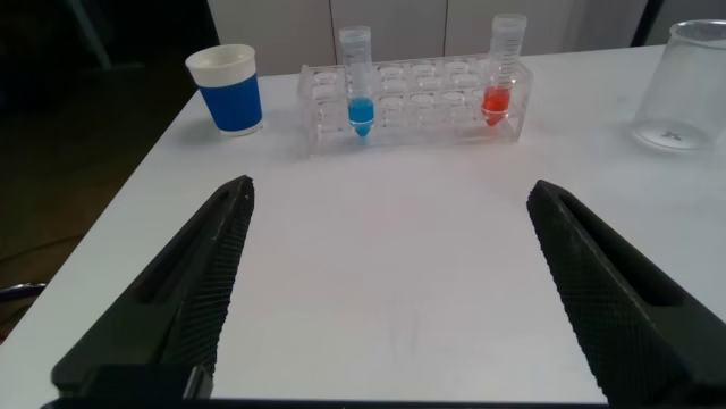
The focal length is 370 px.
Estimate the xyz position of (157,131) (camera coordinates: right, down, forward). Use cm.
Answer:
(-113.6, -40.9, 207.9)

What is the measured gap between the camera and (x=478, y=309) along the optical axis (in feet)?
0.830

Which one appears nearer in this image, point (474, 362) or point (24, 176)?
point (474, 362)

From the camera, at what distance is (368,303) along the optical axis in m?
0.264

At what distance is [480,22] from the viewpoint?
3.908 feet

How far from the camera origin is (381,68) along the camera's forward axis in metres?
0.411

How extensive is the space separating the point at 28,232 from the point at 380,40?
1633 mm

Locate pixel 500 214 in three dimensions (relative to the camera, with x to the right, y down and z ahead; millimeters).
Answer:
(127, 10, 322)

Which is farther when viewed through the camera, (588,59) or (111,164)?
(111,164)

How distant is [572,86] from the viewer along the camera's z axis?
0.494 m

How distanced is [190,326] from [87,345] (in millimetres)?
17

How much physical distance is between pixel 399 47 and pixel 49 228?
63.39 inches

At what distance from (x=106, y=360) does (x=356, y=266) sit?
0.234 m

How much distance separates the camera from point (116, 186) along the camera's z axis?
5.613 feet

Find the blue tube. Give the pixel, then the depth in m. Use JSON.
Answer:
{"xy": [357, 84], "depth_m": 0.383}

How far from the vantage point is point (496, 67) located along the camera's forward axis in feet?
1.217

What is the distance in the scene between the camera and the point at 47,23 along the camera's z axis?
2.504 m

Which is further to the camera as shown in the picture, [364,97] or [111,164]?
[111,164]
